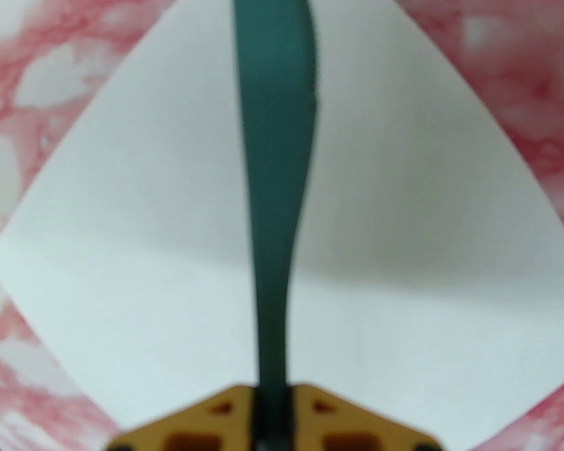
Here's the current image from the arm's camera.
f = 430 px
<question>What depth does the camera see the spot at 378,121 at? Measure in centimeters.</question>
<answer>about 12.1 centimeters</answer>
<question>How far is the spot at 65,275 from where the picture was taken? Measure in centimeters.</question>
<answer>about 15.9 centimeters</answer>
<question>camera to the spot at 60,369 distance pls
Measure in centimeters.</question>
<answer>about 17.9 centimeters</answer>
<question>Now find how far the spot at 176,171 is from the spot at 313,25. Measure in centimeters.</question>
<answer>about 8.3 centimeters</answer>
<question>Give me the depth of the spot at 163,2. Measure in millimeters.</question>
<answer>about 123 millimeters</answer>
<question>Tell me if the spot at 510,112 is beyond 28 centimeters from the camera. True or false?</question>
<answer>false</answer>
